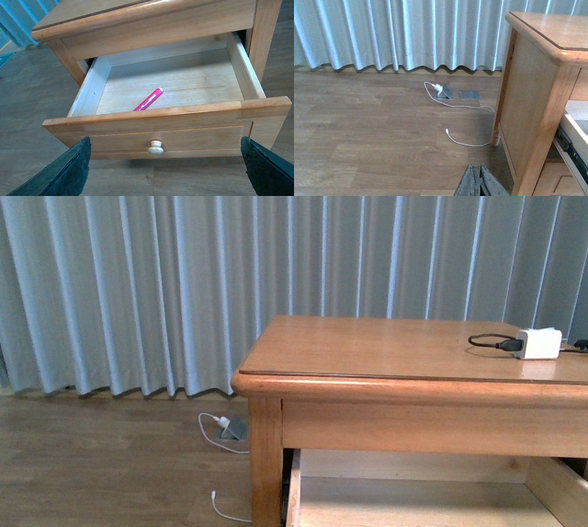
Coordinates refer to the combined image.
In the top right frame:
**Looking at the image, is the dresser at pixel (536,103) situated on the gripper's left or right? Use a full sentence.**
Horizontally, the dresser at pixel (536,103) is offset from the gripper to the right.

**Work out how far the dresser at pixel (536,103) is from the camera's viewpoint. Use a full sentence.**
The distance from the camera to the dresser at pixel (536,103) is 18.9 inches.

